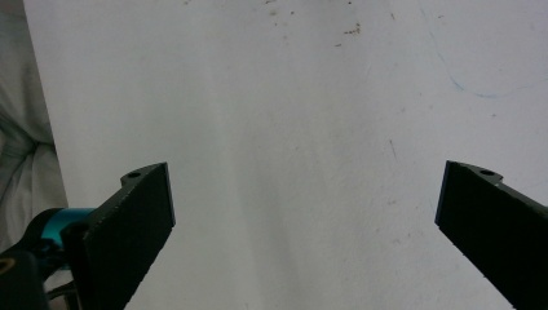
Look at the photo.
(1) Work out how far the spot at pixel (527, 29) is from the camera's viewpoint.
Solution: Approx. 8.9 inches.
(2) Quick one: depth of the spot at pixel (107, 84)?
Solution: Approx. 8.3 inches.
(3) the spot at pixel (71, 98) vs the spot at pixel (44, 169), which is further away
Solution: The spot at pixel (44, 169).
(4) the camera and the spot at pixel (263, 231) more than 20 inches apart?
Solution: Nope.
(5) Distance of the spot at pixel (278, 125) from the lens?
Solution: Approx. 8.3 inches.
